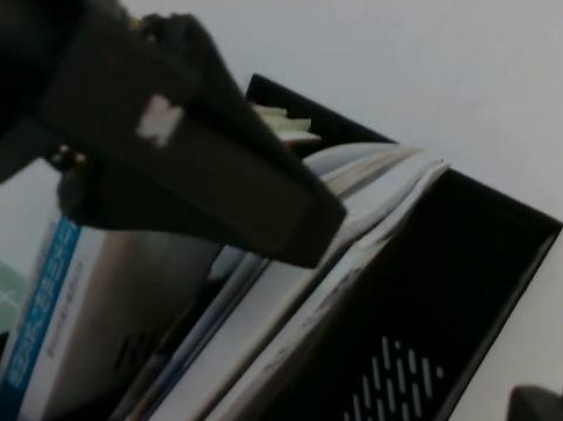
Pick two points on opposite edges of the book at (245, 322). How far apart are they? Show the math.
True size ≈ 1.8 cm
Endpoints: (233, 312), (267, 342)
Size in the image = √((267 - 233)² + (342 - 312)²) = 45 px
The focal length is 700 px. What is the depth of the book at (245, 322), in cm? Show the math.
Distance from the camera = focal length × true size / size in the image = 700 × 1.8 / 45 = 28.0 cm
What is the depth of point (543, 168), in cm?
42.9
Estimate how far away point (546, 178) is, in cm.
42.9
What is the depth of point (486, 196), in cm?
45.0
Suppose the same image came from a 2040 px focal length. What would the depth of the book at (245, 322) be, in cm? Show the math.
Distance from the camera = focal length × true size / size in the image = 2040 × 1.8 / 45 = 81.6 cm
